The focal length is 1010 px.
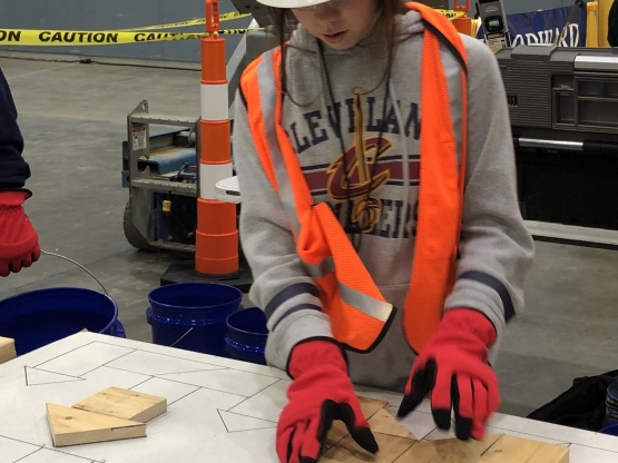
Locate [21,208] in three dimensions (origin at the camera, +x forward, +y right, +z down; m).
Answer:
(2.43, -0.69, -0.06)

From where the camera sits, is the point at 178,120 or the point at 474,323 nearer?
the point at 474,323

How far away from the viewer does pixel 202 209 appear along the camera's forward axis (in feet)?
14.9

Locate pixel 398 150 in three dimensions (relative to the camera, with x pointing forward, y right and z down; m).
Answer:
(1.68, 0.15, -0.13)

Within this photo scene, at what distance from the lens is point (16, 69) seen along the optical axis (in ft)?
39.4

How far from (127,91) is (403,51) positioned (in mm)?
8880

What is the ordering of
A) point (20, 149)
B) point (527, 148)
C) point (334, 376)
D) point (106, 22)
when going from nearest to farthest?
point (334, 376) < point (20, 149) < point (527, 148) < point (106, 22)

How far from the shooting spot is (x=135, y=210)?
514cm

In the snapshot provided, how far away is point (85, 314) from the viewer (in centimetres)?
259

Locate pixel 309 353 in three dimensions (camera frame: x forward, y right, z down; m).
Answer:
(1.56, 0.00, 0.19)

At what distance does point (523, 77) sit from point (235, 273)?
2.01 meters

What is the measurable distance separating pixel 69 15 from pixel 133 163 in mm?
7784

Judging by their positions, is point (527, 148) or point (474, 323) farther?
point (527, 148)

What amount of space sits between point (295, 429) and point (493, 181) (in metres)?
0.53

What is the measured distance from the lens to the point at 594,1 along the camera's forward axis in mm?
8907

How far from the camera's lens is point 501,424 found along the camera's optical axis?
1602 mm

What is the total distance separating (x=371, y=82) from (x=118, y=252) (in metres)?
3.89

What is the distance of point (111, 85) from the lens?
10.7 m

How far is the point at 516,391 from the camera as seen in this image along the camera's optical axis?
3698 mm

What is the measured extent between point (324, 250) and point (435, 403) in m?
0.32

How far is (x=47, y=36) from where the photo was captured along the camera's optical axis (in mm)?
7088

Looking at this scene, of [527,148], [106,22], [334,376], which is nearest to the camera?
[334,376]

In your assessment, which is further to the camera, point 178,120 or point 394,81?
point 178,120
